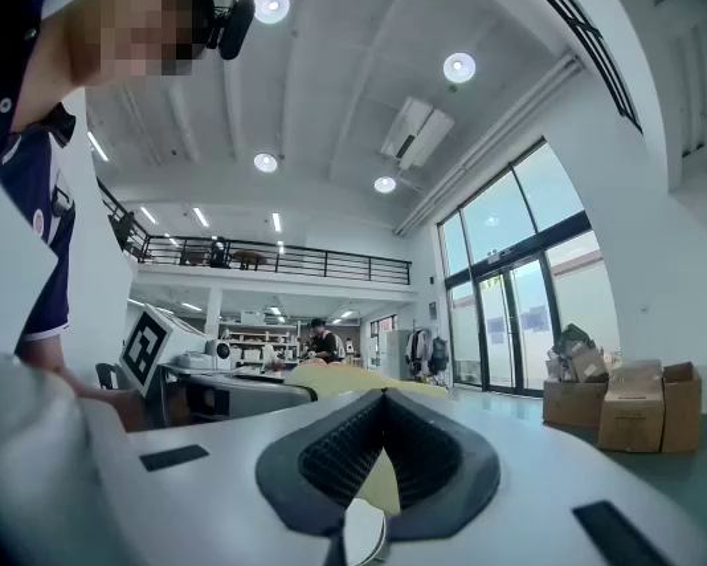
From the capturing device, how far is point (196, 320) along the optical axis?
678.5 cm

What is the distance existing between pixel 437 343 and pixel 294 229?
5.91 meters

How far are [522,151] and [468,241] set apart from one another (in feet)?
7.61

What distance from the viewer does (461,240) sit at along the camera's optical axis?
4.49 meters

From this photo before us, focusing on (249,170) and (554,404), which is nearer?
(554,404)

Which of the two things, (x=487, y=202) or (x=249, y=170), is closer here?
(x=487, y=202)

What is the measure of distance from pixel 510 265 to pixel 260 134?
22.010 ft

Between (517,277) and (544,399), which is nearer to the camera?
(544,399)

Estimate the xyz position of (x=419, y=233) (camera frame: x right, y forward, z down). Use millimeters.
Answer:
(1969, 5791, -1516)

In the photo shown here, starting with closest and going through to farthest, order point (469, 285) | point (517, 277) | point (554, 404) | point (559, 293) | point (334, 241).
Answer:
point (554, 404), point (559, 293), point (517, 277), point (469, 285), point (334, 241)

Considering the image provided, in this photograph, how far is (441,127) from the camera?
3.26 m

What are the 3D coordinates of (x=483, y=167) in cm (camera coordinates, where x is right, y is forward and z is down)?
(268.9, 339.5, -251.9)

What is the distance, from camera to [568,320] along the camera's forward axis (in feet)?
6.39

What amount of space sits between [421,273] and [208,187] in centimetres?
698.6

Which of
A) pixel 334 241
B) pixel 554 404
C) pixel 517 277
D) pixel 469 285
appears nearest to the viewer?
pixel 554 404

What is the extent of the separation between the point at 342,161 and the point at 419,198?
8.199 ft

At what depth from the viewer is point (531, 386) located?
7.744 feet

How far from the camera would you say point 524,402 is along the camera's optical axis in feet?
7.19

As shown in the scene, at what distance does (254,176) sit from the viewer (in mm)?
5596

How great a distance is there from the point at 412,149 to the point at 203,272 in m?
5.57

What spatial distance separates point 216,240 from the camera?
16.430ft

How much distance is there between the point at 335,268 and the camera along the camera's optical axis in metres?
5.48

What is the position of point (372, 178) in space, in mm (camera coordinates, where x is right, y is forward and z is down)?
(524, 5750, -3212)
